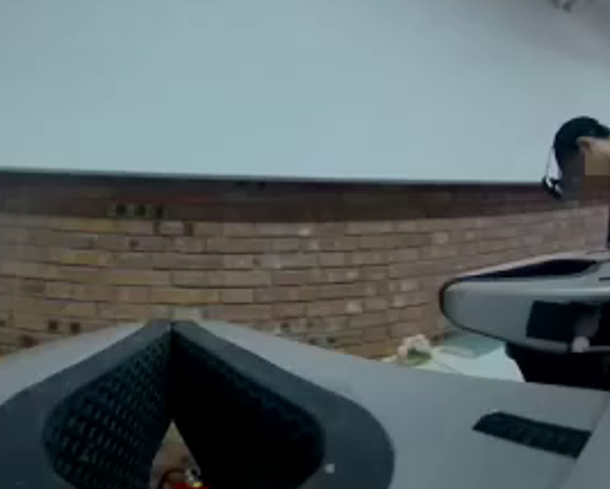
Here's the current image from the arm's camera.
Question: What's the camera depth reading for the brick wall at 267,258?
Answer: 1.297 metres

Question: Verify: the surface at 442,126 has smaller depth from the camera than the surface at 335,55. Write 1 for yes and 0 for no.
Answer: 0

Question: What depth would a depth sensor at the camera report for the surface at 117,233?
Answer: 1.066 metres

